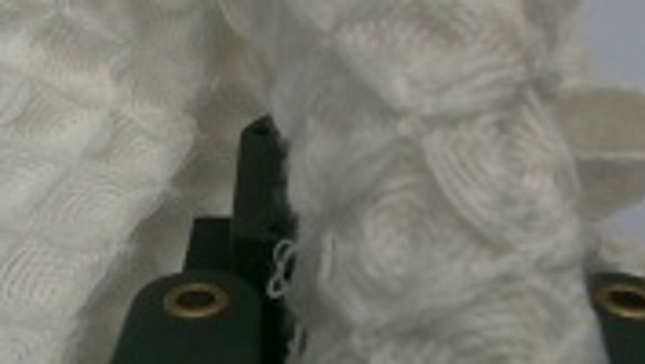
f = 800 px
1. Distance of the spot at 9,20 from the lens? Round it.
5 in
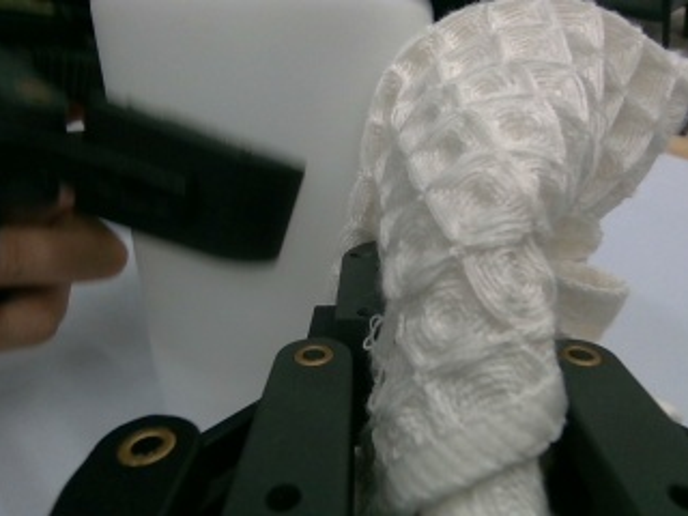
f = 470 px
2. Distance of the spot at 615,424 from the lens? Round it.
2 in
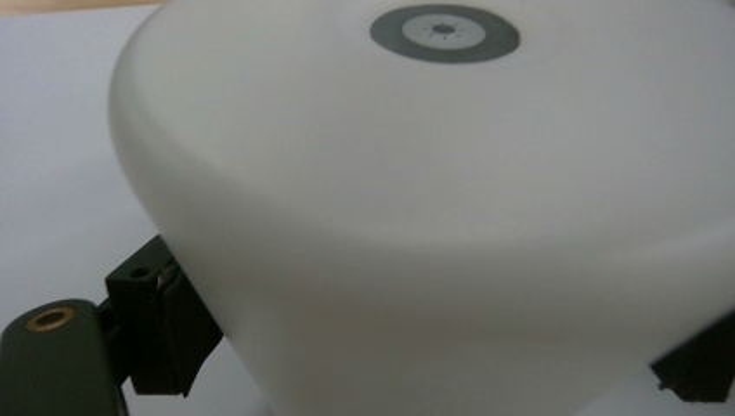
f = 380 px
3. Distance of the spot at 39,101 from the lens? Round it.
8 in
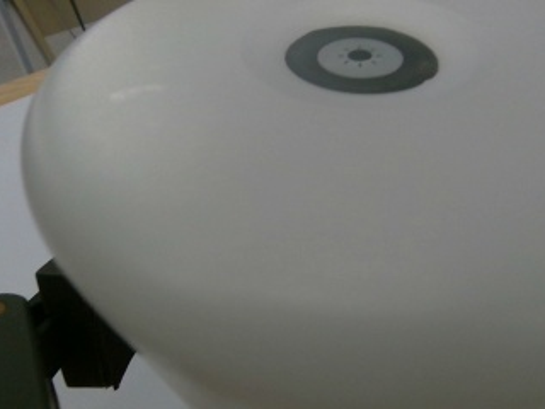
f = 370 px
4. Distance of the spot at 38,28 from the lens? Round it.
52 in
